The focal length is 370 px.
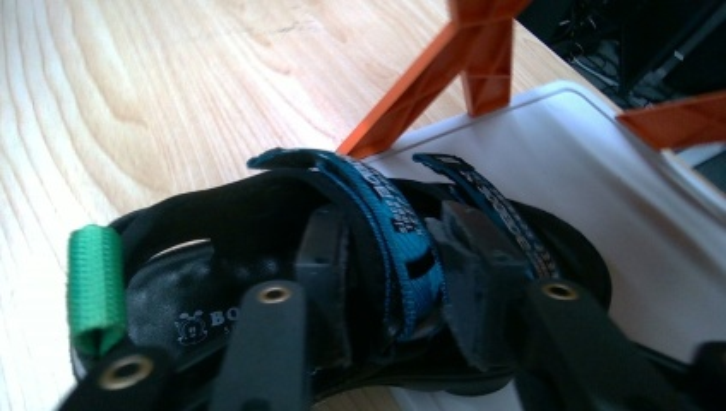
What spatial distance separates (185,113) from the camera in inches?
8.62

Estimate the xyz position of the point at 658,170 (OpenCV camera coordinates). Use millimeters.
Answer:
(205, -24, 256)

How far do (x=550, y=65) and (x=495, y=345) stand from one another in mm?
316

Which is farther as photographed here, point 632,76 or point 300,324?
point 632,76

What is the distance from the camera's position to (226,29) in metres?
0.270

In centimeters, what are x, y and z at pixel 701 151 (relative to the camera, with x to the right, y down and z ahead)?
(130.9, -20.8, 142.8)

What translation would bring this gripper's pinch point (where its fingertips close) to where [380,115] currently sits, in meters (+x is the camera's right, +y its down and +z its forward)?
(0.000, -0.051, 0.072)

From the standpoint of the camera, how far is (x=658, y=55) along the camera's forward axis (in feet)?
4.654

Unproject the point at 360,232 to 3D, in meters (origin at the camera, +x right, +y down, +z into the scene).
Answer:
(0.000, 0.007, 0.097)

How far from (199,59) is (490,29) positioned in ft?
0.604

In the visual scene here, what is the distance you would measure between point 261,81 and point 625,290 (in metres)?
0.249

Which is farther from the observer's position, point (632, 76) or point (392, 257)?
point (632, 76)

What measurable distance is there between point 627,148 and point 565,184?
7.4 centimetres

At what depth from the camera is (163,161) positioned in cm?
19.8

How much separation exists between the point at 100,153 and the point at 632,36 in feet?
6.153

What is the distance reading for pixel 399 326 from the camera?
0.301 feet

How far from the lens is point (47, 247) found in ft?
0.533

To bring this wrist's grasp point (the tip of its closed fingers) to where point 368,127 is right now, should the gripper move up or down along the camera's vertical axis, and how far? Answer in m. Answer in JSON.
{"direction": "up", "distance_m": 0.046}

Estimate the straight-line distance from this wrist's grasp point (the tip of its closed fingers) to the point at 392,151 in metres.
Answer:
0.113

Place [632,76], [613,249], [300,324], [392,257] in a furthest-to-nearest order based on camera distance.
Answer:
[632,76] > [613,249] > [392,257] > [300,324]

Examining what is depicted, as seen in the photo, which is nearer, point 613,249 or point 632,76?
point 613,249

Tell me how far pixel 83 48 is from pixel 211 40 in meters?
0.077

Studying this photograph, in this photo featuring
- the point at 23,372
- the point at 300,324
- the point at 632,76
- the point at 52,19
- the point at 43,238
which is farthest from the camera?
the point at 632,76

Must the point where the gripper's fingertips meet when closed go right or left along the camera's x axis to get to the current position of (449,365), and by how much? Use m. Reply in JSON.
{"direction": "right", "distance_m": 0.020}

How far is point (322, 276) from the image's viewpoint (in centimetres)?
7.4

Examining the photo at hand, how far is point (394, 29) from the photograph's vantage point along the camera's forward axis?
0.311 m

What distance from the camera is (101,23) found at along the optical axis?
0.817 ft
